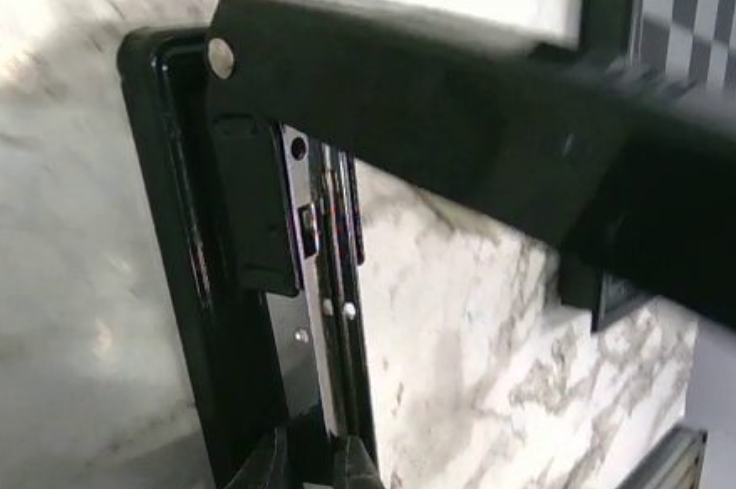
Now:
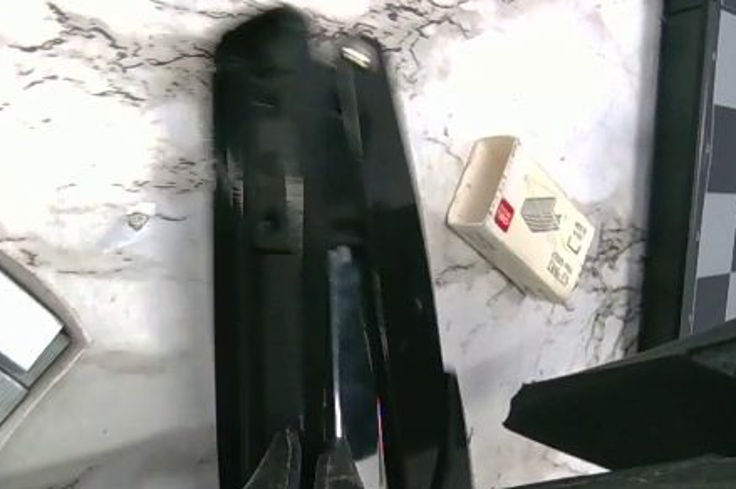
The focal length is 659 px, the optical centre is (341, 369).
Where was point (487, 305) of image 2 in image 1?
[415, 243]
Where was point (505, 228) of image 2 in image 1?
hidden
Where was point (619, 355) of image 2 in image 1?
[540, 293]
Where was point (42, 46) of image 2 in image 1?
out of view
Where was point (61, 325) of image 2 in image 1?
out of view
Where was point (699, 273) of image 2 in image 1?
hidden
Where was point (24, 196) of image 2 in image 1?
out of view
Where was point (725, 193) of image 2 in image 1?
hidden
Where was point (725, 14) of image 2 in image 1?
out of view
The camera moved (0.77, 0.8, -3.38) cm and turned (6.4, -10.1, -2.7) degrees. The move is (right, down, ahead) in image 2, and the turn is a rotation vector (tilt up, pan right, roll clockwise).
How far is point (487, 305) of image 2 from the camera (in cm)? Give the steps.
Same point in image 1: (415, 243)
Lens distortion: small
Without the rotation = (415, 243) rotated by (-6.4, 10.1, 2.7) degrees = (539, 321)
Parallax in x = 539 - 487 = 52 px
Pixels from centre = 539 - 341 = 198 px
Depth = (focal length * move right - pixels from centre * move ahead) / parallax = (659 * 0.77 - 198 * (-3.38)) / 52 = (507.43 - (-669.24)) / 52 = 1176.67 / 52 = 22.6 cm
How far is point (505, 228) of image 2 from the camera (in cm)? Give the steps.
Same point in image 1: hidden, so can't triangulate
Depth by eye: about 20.1 cm
